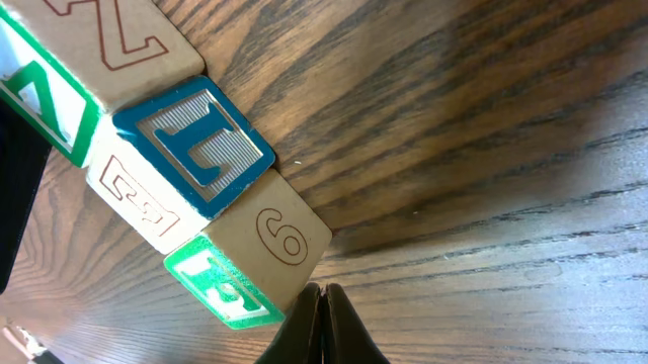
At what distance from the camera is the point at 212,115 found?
83 mm

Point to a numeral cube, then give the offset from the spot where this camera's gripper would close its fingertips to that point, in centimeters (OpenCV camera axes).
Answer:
(275,234), offset (-1.2, -2.1, -0.7)

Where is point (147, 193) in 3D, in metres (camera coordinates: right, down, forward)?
(-0.040, 0.003, 0.075)

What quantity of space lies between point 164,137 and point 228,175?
0.02 metres

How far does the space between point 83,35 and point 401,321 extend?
0.12 m

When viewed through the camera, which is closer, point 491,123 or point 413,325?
point 491,123

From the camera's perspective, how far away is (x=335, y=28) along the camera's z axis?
6.7 centimetres

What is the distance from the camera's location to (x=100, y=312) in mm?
278

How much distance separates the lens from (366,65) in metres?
0.07

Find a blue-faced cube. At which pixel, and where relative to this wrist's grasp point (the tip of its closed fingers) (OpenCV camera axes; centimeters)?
(192,148), offset (-3.0, -4.2, -1.9)

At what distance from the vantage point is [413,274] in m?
0.10

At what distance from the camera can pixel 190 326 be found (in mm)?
201

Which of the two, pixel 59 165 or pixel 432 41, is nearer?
pixel 432 41

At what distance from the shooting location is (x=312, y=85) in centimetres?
7.6

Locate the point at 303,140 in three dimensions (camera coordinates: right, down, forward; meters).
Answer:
(-0.005, -0.011, 0.086)

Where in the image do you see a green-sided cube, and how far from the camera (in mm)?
[45, 95], 70 mm

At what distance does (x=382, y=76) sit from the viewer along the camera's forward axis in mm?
69

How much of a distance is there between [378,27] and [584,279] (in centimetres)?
7.3

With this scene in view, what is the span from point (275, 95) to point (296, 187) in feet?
0.09

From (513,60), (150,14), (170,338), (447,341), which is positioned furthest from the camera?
(170,338)
